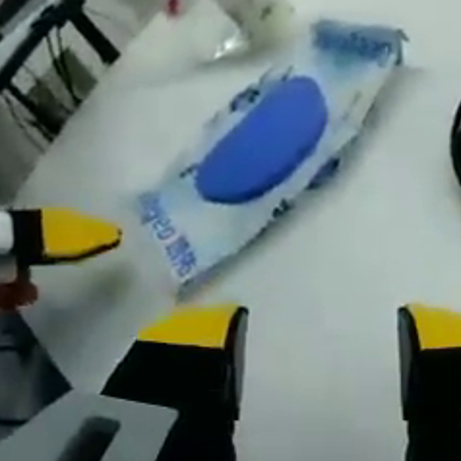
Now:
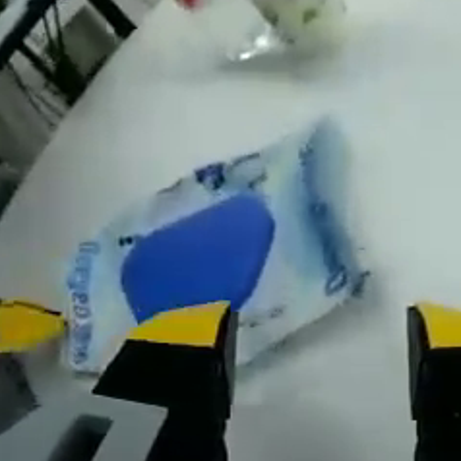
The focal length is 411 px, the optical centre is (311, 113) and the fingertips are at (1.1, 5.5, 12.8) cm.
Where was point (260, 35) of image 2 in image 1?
[228, 39]
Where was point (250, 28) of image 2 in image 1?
[221, 34]
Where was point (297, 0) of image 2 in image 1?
[254, 1]
